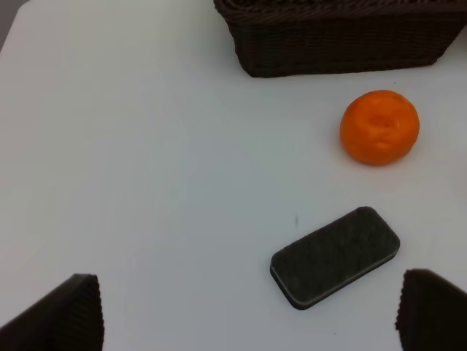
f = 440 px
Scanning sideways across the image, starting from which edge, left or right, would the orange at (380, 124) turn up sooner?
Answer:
Right.
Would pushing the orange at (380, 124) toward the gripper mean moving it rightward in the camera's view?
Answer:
No.
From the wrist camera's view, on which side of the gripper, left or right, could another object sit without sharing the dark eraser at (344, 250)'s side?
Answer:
Left.
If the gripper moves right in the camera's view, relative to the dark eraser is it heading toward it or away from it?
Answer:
Toward it.
